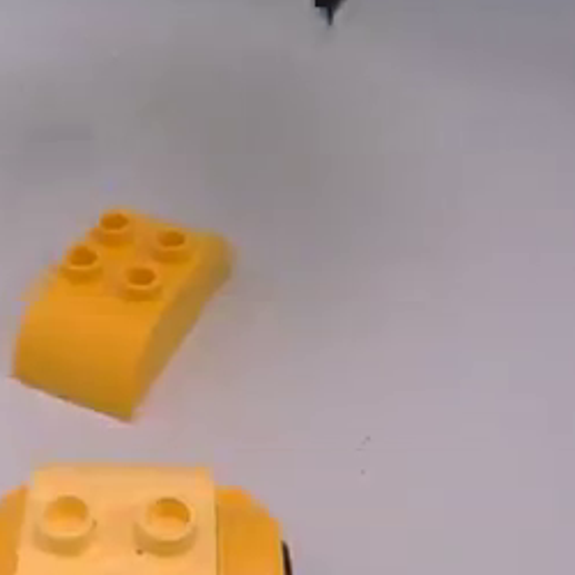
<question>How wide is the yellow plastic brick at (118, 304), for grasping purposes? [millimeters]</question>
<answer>36</answer>
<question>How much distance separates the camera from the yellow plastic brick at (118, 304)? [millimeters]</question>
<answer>213</answer>
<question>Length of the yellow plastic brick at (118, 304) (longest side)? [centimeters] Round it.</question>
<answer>5</answer>
